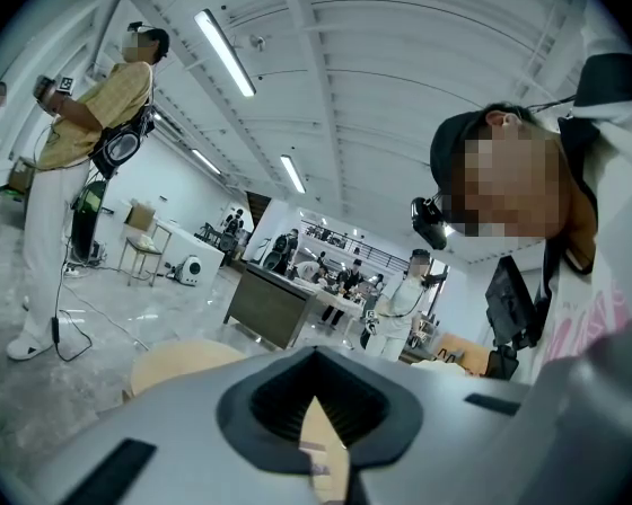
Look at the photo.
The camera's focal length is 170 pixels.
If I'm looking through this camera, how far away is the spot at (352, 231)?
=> about 4.13 meters
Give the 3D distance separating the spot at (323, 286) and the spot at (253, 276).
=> about 1.57 meters
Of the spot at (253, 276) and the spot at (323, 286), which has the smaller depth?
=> the spot at (253, 276)
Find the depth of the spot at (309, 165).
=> about 3.03 meters
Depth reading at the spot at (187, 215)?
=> about 4.17 meters
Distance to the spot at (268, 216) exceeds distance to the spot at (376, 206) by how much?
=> about 1.04 meters
